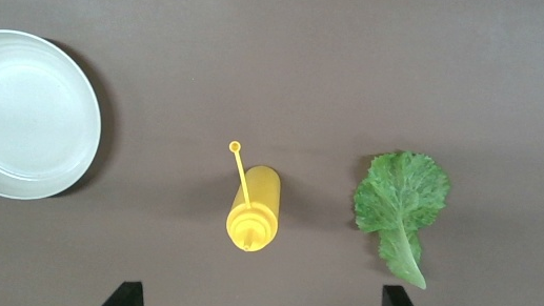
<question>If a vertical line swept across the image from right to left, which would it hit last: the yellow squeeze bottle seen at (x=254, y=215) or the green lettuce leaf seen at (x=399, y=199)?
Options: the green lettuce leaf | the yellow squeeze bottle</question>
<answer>the yellow squeeze bottle</answer>
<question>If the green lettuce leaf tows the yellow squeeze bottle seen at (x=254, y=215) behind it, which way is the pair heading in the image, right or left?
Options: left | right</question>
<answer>right</answer>
